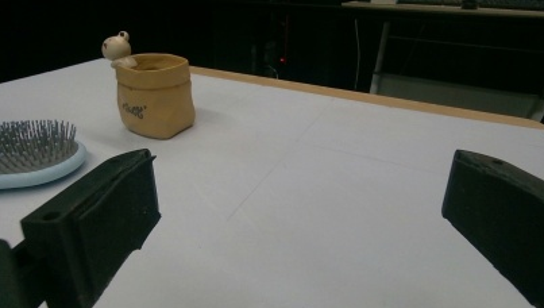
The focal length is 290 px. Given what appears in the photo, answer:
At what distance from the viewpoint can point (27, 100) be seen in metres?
0.422

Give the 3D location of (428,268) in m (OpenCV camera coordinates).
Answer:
(0.097, 0.071, 0.181)

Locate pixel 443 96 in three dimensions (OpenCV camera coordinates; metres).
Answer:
(0.904, -0.303, 1.526)

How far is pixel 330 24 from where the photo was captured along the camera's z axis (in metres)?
1.534

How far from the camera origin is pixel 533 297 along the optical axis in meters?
0.067

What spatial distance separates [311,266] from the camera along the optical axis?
7.21 inches

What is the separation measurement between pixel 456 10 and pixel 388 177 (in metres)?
1.049

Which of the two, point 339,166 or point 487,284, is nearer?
point 487,284

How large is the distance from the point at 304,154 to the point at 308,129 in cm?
6.1

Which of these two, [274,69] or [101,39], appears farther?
[274,69]

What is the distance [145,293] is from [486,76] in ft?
5.810

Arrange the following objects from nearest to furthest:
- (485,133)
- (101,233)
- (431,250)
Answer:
(101,233)
(431,250)
(485,133)

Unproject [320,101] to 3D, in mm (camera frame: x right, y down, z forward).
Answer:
(71, -76, 428)

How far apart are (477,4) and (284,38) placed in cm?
116.3

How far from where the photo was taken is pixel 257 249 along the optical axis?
195 millimetres

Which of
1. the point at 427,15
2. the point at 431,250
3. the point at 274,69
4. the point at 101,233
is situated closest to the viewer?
the point at 101,233

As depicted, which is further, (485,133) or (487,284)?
(485,133)

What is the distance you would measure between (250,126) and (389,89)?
1.486 m

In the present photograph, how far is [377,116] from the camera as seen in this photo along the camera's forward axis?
382 mm

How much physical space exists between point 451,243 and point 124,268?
8.41 inches

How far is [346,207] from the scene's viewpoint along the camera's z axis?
9.07 inches

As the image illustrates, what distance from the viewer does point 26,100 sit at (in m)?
0.422

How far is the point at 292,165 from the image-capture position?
283 millimetres
